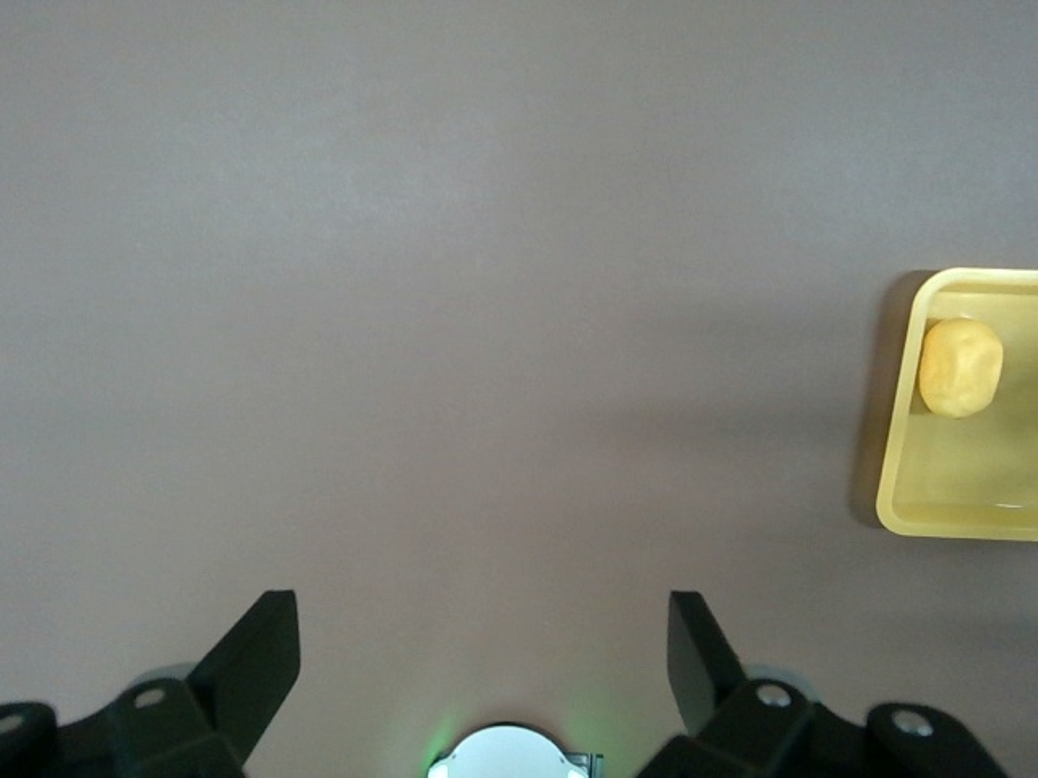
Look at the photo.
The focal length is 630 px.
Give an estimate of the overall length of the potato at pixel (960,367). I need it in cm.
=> Physically, the potato at pixel (960,367) is about 8.8 centimetres in length.
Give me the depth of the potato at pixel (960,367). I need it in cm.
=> The potato at pixel (960,367) is at a depth of 56.1 centimetres.
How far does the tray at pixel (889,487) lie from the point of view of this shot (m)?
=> From the viewpoint of this photo, the tray at pixel (889,487) is 0.613 metres away.
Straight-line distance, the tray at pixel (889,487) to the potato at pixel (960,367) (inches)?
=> The potato at pixel (960,367) lies at a distance from the tray at pixel (889,487) of about 5.2 inches.
